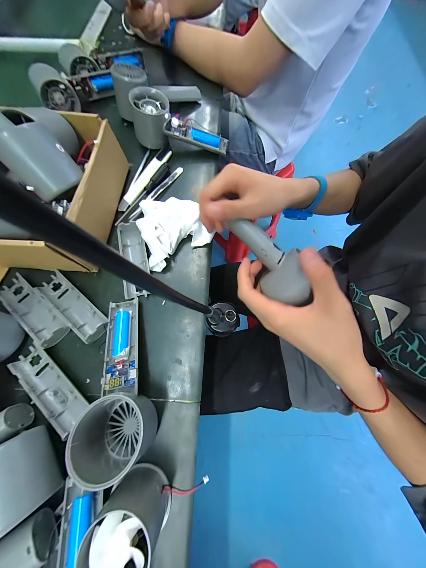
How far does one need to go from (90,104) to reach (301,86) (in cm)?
46.6

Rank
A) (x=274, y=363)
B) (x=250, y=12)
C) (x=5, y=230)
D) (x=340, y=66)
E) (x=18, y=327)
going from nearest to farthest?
1. (x=5, y=230)
2. (x=18, y=327)
3. (x=274, y=363)
4. (x=340, y=66)
5. (x=250, y=12)

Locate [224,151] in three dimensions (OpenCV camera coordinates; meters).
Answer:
(0.019, -0.228, 0.313)

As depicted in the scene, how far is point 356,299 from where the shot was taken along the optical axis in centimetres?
26.6

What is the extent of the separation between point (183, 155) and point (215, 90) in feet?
0.64

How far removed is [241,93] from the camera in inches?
14.99

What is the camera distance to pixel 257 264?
0.22 m

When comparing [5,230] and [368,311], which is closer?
[5,230]

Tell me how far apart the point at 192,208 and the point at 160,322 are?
0.17 m

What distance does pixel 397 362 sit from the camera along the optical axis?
0.718ft

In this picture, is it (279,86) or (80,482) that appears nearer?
(80,482)

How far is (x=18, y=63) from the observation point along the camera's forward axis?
421 mm

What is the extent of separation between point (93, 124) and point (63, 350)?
0.29 m

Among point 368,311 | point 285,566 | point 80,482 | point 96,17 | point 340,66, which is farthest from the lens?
point 285,566

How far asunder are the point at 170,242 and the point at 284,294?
0.519 feet

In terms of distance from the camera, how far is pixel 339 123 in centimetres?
147.4

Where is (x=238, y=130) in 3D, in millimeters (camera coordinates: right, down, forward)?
(77, -465, 548)

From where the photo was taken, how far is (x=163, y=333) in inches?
8.76

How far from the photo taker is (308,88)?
16.98 inches

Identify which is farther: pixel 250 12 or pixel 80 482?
pixel 250 12

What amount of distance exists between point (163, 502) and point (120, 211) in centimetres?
33.7

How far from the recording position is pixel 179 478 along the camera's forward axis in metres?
0.18

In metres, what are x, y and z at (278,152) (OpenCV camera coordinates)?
(0.205, -0.410, 0.565)
